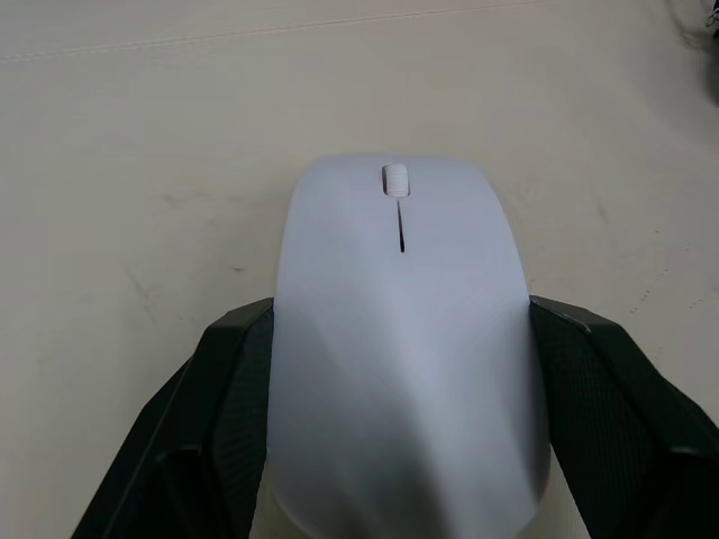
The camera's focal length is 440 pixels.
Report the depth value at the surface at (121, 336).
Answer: About 0.115 metres.
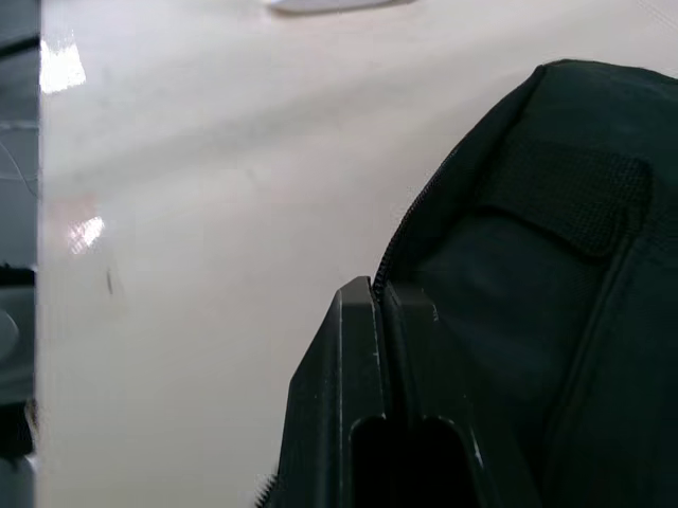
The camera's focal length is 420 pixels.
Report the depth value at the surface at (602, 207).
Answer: About 0.111 metres.
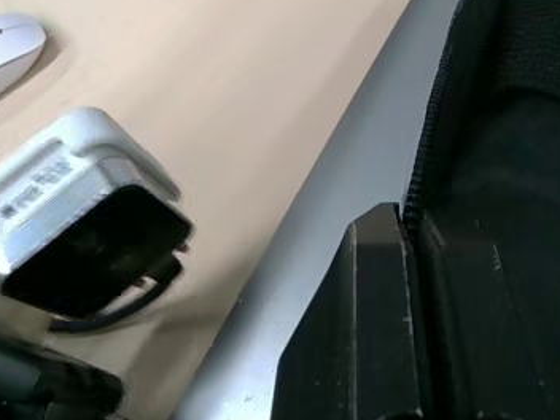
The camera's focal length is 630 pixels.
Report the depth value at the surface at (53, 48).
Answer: About 0.354 metres.
